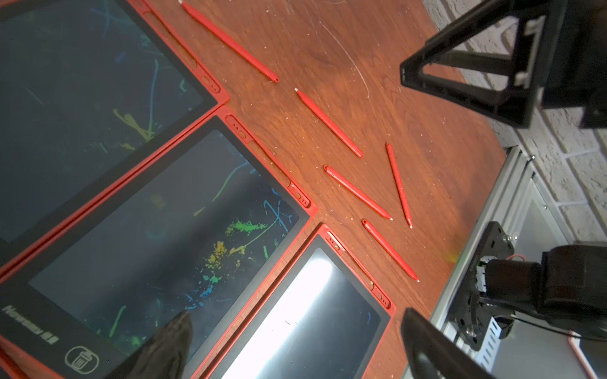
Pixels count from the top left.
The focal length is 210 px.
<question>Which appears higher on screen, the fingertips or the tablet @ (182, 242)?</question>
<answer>The tablet @ (182, 242).</answer>
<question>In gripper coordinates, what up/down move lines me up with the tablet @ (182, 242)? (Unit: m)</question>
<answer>0.029m down.</answer>
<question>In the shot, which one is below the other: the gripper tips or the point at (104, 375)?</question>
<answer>The point at (104, 375).</answer>
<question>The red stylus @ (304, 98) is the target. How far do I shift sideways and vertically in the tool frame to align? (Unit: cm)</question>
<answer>0.6cm right, 7.0cm up.</answer>
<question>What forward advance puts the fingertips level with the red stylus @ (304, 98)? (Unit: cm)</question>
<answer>21.1cm.</answer>
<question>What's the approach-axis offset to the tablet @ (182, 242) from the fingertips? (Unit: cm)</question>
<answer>8.3cm.</answer>
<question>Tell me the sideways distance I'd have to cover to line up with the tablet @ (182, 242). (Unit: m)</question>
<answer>0.101m left.</answer>
